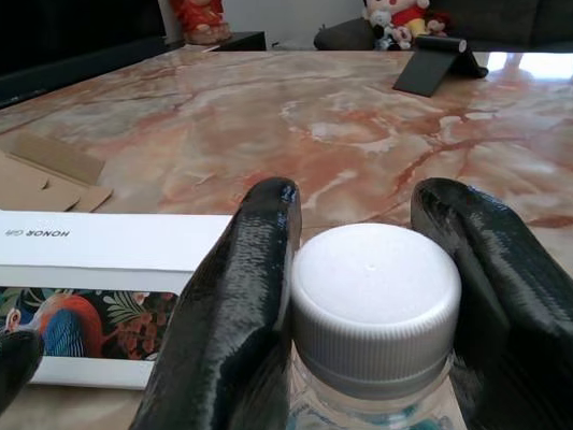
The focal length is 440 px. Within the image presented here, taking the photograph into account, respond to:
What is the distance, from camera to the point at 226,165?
454 mm

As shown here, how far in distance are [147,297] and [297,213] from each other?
17.6 cm

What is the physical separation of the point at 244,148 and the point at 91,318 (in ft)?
0.94

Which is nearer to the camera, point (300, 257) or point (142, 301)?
point (300, 257)

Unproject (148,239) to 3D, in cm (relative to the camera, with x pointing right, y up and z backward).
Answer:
(-8.3, -1.5, -26.7)

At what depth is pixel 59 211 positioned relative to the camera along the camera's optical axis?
1.298ft

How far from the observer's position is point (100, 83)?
86.1 centimetres

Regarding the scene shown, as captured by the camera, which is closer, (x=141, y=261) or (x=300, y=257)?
(x=300, y=257)

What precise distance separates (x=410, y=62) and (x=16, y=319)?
0.56 m

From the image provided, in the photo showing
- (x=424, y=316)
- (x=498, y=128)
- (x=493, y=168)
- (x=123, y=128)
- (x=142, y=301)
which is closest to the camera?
(x=424, y=316)

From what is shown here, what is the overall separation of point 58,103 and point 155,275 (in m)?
0.66

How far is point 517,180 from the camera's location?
0.36m

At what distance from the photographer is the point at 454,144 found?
1.426 ft

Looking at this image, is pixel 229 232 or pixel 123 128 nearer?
pixel 229 232

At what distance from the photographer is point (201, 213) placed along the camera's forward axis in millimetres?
375

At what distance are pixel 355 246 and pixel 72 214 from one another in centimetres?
26.8

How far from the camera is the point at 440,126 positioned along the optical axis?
1.569ft

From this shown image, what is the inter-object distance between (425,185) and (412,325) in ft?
0.11

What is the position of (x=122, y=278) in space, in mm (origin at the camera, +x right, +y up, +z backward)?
(-91, -35, -242)

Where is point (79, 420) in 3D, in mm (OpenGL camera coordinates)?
(-101, -101, -214)

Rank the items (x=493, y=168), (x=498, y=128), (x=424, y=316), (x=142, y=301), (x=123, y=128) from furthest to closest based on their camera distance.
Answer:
(x=123, y=128)
(x=498, y=128)
(x=493, y=168)
(x=142, y=301)
(x=424, y=316)

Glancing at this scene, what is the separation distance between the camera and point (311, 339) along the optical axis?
67 millimetres

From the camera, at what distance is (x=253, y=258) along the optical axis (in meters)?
0.07
